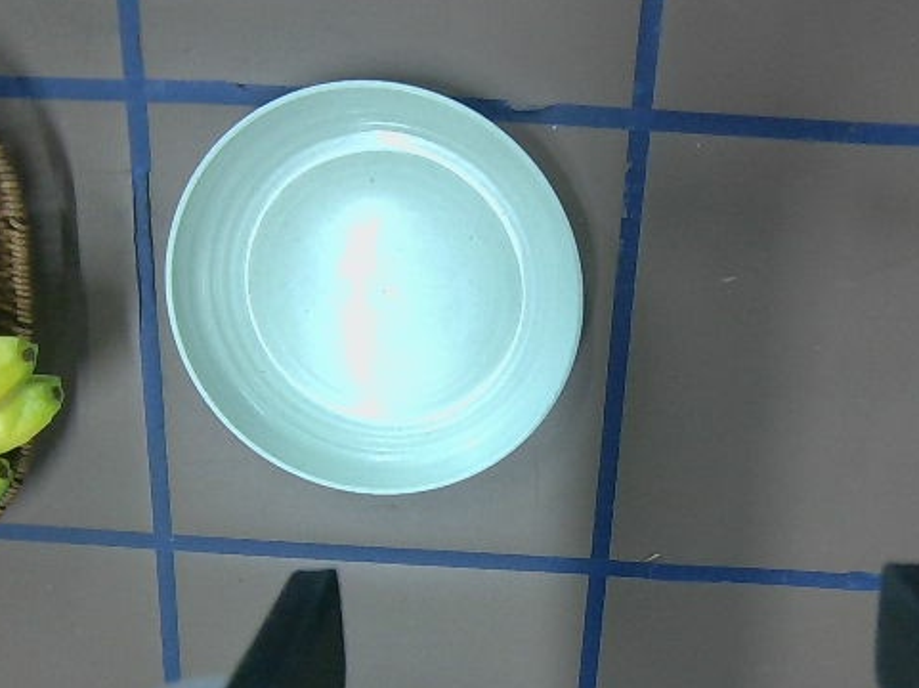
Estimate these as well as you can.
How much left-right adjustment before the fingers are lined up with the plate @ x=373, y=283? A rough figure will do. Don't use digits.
ten centimetres left
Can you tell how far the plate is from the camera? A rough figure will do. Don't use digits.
forty-three centimetres
